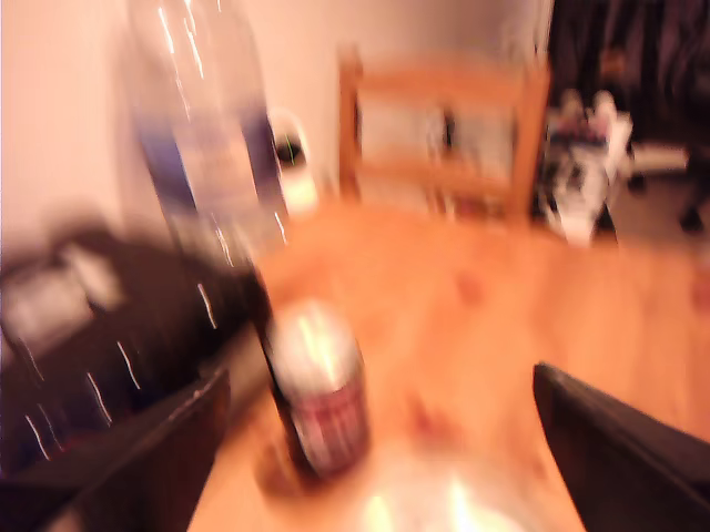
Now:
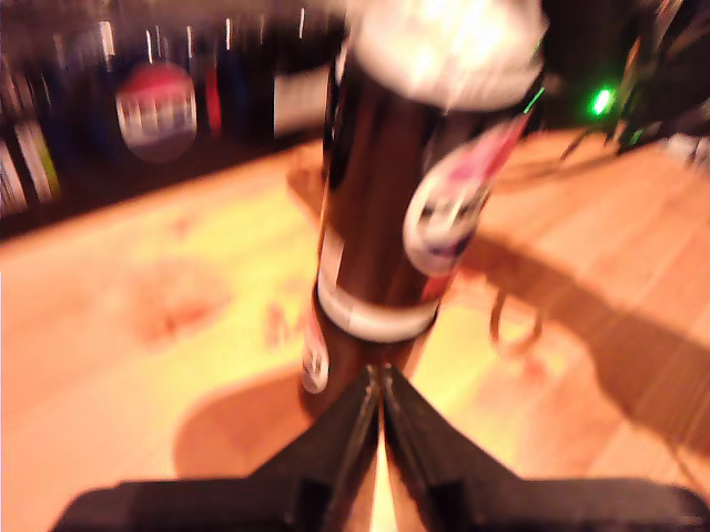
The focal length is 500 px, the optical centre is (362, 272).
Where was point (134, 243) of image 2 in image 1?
out of view
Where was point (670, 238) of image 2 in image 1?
[668, 350]
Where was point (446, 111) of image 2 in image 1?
moved
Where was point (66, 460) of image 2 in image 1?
out of view
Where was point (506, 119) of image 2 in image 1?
moved
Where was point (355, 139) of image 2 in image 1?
moved
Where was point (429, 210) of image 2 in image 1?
moved
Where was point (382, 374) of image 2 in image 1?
on the gripper
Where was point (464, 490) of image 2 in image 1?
on the gripper
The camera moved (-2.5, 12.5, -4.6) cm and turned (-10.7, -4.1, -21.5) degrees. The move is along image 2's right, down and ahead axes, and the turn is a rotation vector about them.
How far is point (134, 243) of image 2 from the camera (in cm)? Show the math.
Match in image 1: out of view, so can't triangulate
Depth ~ 37.9 cm
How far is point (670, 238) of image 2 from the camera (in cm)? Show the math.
Match in image 1: (668, 350)
Lens distortion: small
Without the rotation = (668, 350) rotated by (10.7, 4.1, 21.5) degrees = (673, 374)
Shift in y = 374 - 238 = 136 px
Pixels from centre = 374 - 272 = 102 px
Depth = (focal length * move down - pixels from centre * move ahead) / shift = (500 * 12.5 - 102 * (-4.6)) / 136 = (6250 - (-469.2)) / 136 = 6719.2 / 136 = 49.4 cm
